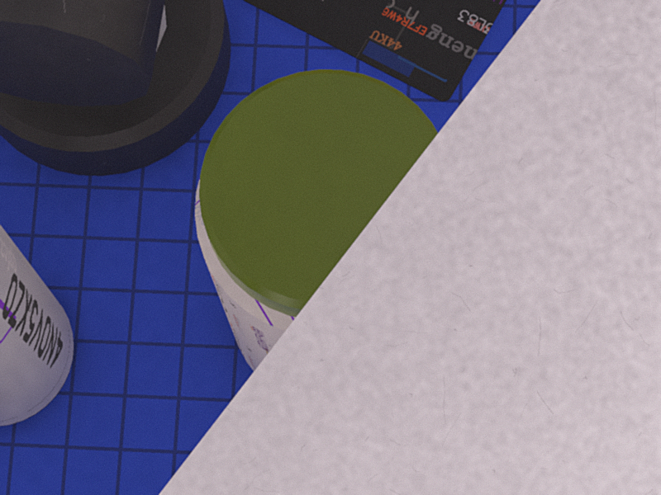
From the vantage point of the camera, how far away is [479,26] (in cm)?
65.9

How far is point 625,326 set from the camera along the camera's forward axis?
298 millimetres

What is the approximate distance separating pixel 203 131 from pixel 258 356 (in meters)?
0.110

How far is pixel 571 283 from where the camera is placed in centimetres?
30.0

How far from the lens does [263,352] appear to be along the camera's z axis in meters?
0.558

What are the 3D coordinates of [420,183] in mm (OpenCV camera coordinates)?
(15, -11, 306)

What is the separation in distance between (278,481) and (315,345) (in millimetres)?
23

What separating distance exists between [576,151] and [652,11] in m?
0.028

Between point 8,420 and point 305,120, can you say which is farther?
point 8,420

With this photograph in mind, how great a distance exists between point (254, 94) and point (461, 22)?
17.2 centimetres

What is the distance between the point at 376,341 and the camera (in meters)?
0.299

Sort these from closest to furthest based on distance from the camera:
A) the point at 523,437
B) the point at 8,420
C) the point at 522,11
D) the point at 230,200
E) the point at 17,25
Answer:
the point at 523,437, the point at 230,200, the point at 17,25, the point at 8,420, the point at 522,11

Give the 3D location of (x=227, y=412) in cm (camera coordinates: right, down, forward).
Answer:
(-1.7, 2.7, 29.7)

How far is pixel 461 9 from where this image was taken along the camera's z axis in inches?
26.01

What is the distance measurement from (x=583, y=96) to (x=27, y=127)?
1.122 ft

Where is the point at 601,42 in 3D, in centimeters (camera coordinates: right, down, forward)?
(4.6, -3.5, 31.1)

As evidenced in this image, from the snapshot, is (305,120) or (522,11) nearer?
(305,120)

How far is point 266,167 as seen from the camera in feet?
1.638

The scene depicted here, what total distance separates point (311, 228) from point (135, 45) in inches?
3.70

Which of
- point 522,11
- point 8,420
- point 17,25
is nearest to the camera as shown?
point 17,25

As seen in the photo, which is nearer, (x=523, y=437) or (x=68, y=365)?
(x=523, y=437)

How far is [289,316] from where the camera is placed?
1.657 feet

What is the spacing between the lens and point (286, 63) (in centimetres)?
65.8
